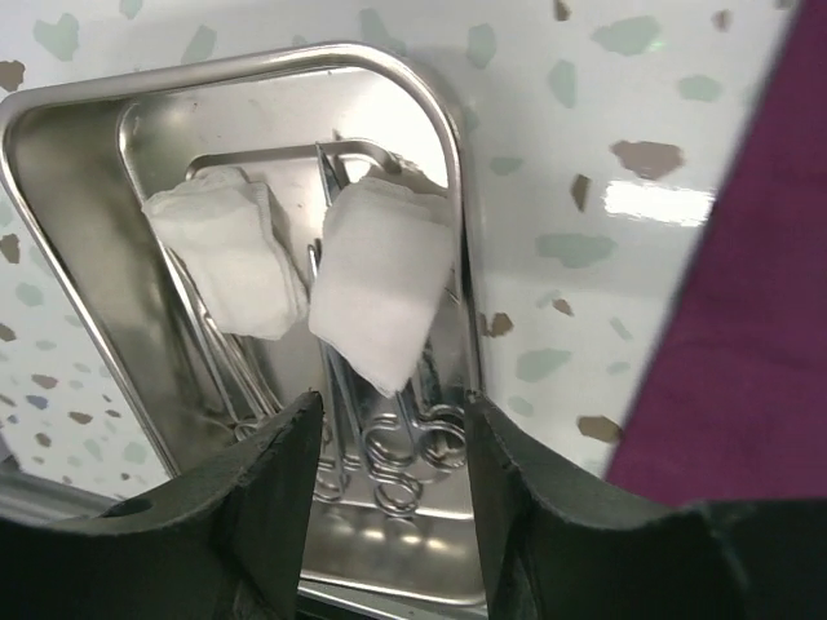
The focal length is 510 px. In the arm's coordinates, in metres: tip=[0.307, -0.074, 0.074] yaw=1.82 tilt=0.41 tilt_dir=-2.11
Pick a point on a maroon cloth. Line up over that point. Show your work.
Maroon cloth: pixel (728, 425)
Spot straight below the gripper: (418, 349)
Offset right in the image ≈ 0.114 m
Offset up in the image ≈ -0.038 m
Image right, in the arm's axes = (cos(yaw), sin(yaw)) = (cos(1.82), sin(1.82)) = (-0.247, 0.969)
Image up, in the arm's axes = (-sin(yaw), cos(yaw)) = (-0.969, -0.247)
Move = offset right × image right + offset up × image up = 0.114 × (-0.247, 0.969) + (-0.038) × (-0.969, -0.247) = (0.009, 0.120) m
Goal = tip + move = (0.307, -0.074) + (0.009, 0.120) = (0.316, 0.046) m
Length of the move = √(0.009² + 0.120²) = 0.120 m
Lined up to begin with (within 0.02 m)? 0.120 ≥ 0.02, so no
